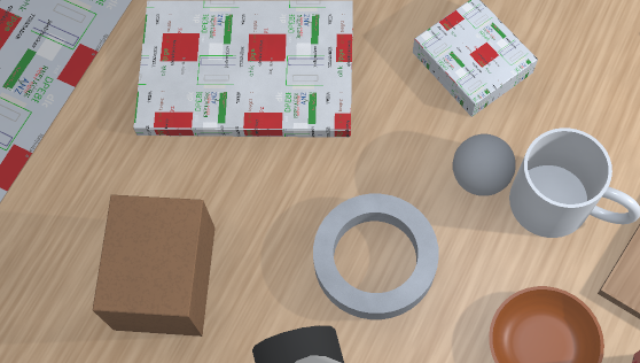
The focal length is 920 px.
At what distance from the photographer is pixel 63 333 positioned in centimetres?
83.2

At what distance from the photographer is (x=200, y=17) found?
3.062 feet

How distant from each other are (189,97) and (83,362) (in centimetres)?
27.2

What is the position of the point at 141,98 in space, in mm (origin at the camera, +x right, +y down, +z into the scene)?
(-175, -81, 901)

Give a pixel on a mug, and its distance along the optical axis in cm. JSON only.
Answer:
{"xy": [566, 180], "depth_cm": 86.7}

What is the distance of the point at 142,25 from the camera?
0.95m

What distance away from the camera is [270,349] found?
67.8 cm

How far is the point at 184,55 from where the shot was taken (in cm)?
91.8

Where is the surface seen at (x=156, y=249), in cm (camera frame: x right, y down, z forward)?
(-13.9, 5.8, 77.9)

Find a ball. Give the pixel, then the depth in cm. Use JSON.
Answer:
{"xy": [484, 164], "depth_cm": 82.1}

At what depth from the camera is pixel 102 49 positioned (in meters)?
0.94

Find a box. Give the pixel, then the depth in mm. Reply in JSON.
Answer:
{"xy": [155, 265], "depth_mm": 774}

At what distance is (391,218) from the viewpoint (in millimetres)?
847

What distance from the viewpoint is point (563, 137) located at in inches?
32.10
